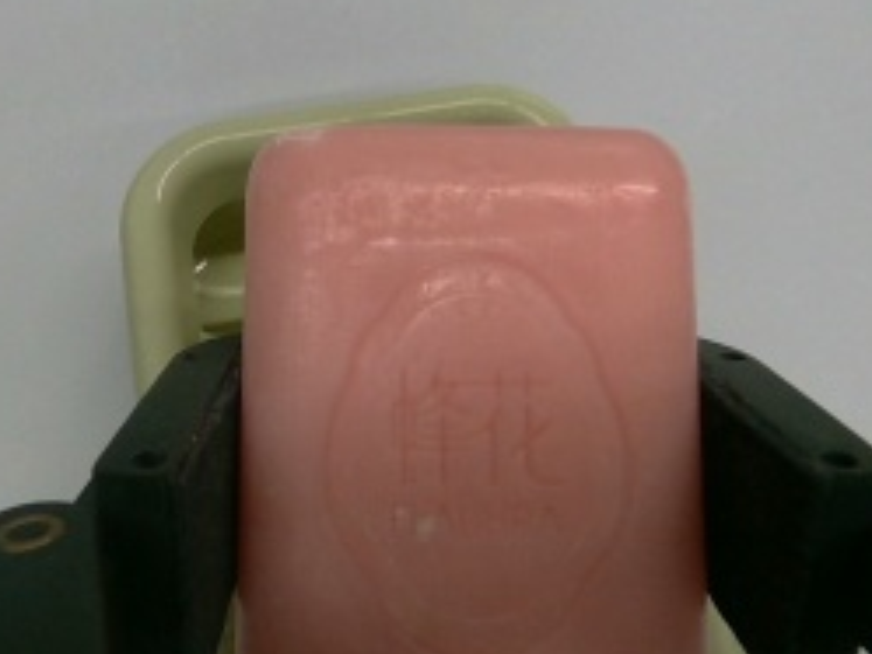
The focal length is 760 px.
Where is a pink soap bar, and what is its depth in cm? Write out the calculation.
Position in the image: (474, 536)
Edges: (243, 445), (695, 445)
Span in pixels = 695 − 243 = 452 px
Real span ≈ 4.9 cm
Distance from the camera = focal length × real span ÷ span in pixels = 760 × 4.9 ÷ 452 = 8.2 cm
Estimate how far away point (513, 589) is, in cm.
7.8
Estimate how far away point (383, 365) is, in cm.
7.9
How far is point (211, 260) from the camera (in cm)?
14.4
